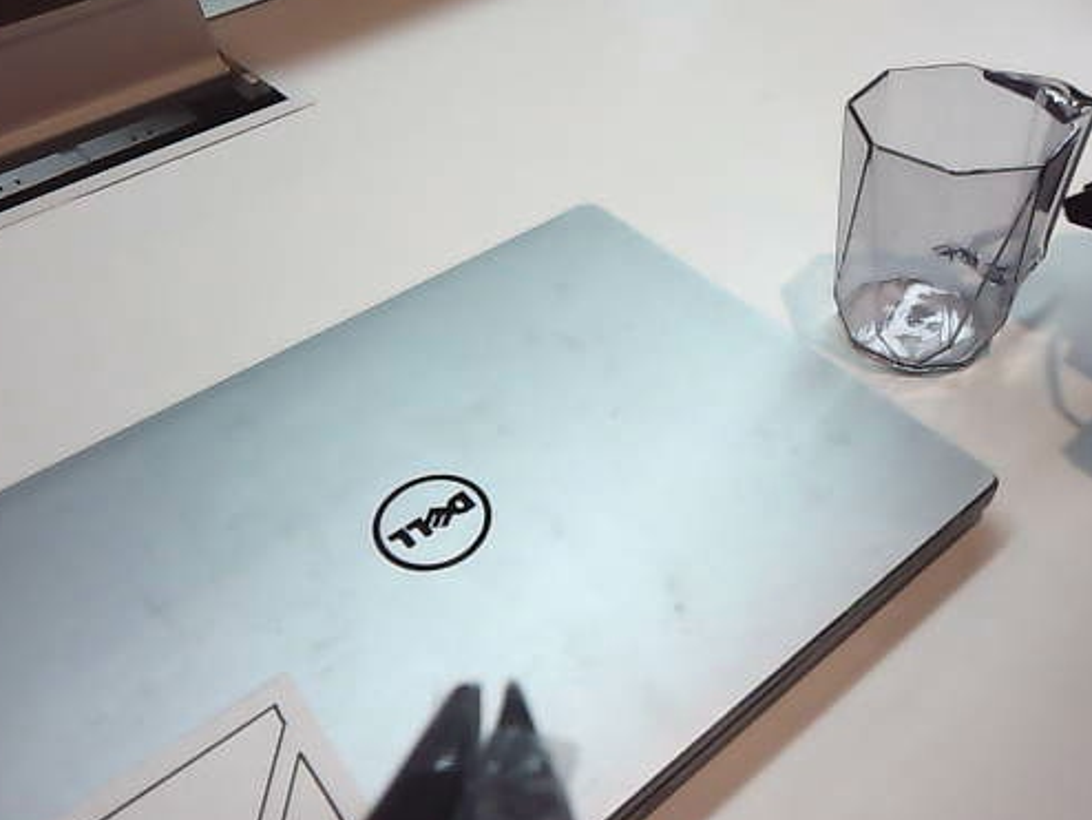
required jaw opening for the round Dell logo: 3.9 centimeters
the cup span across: 8.2 centimeters
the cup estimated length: 12.1 centimeters
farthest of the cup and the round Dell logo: the cup
